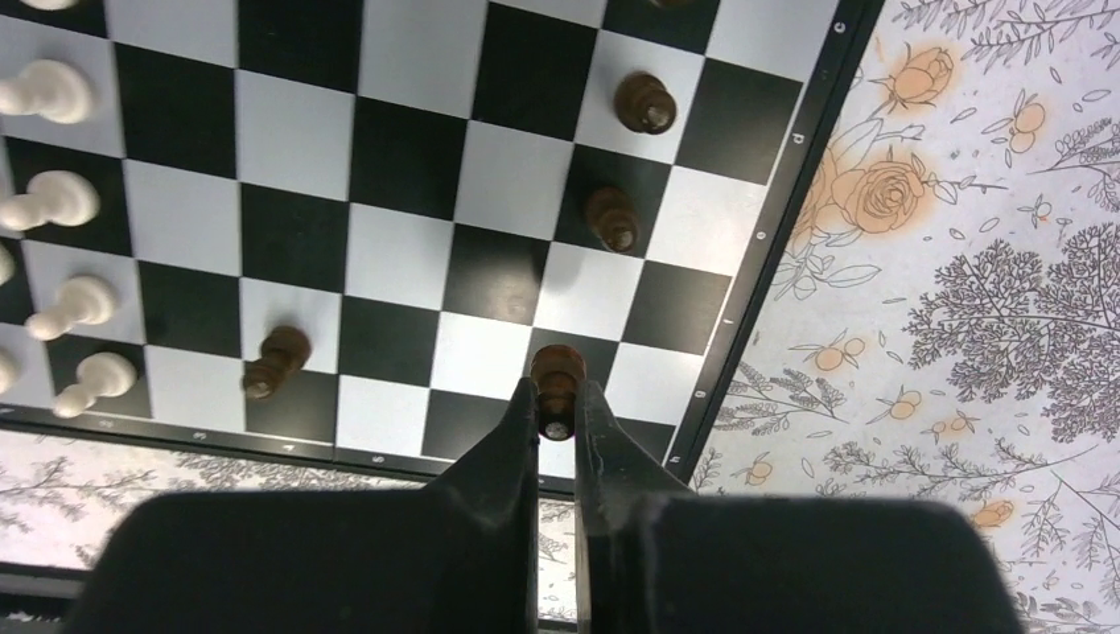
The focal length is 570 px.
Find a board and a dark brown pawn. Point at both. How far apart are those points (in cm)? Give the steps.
Board: pixel (344, 155), depth ≈ 16.8 cm
Dark brown pawn: pixel (285, 349), depth ≈ 18.8 cm
Gap across the image ≈ 6.4 cm
Depth gap = 18.8 - 16.8 = 2.0 cm
Distance = sqrt(gap across the image^2 + depth gap^2) = sqrt(6.4^2 + 2.0^2) = 6.7 cm
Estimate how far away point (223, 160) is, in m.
0.166
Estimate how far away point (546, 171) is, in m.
0.174
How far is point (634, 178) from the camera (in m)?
0.177
